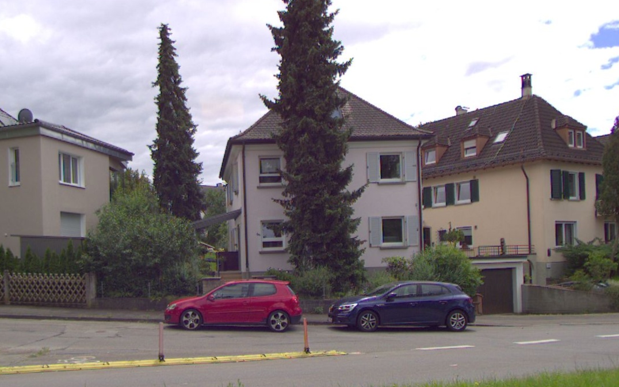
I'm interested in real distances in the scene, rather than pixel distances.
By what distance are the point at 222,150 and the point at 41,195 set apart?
903cm

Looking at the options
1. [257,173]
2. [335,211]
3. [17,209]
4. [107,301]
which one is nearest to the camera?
[107,301]

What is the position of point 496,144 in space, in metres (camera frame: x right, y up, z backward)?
(11.26, 2.74, -37.56)

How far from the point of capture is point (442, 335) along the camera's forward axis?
1418 cm

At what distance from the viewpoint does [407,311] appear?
17020 millimetres

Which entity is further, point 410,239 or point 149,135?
point 149,135

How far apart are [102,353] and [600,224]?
36168mm

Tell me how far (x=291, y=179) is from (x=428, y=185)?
20.0 m

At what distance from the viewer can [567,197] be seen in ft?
119

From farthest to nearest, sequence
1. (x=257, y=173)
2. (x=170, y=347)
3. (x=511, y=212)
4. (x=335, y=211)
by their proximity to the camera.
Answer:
(x=511, y=212)
(x=257, y=173)
(x=335, y=211)
(x=170, y=347)

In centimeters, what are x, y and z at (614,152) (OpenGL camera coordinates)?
(1528, 184, -3208)

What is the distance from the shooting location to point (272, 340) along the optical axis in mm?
12800

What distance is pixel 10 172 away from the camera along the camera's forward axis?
24855 millimetres

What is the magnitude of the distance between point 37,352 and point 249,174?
52.9ft

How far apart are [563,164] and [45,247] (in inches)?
1167

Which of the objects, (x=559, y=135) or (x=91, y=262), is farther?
(x=559, y=135)

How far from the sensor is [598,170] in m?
32.6

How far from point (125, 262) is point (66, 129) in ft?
27.7

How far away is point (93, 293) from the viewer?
64.2ft

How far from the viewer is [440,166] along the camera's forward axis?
39254 mm

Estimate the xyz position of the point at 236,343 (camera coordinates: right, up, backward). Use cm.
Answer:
(-160, -316, -1215)

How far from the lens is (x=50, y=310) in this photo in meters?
17.7

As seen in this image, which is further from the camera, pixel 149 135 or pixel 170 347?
pixel 149 135
